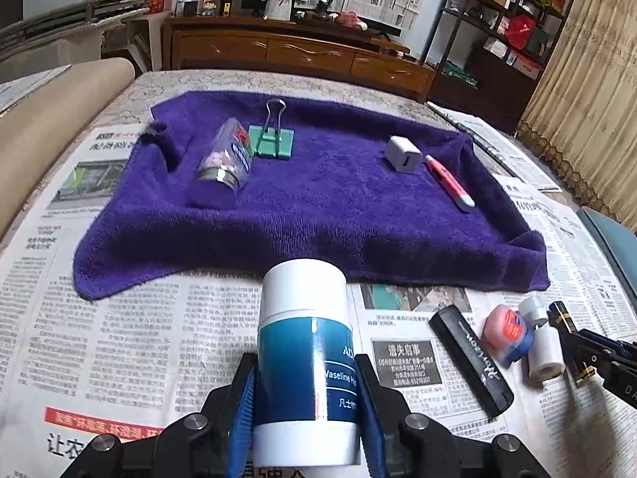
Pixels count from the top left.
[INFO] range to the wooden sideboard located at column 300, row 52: 1.574 m
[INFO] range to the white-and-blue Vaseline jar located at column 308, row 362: 0.092 m
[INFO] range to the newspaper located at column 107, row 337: 0.143 m
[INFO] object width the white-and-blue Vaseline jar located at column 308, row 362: 0.031 m
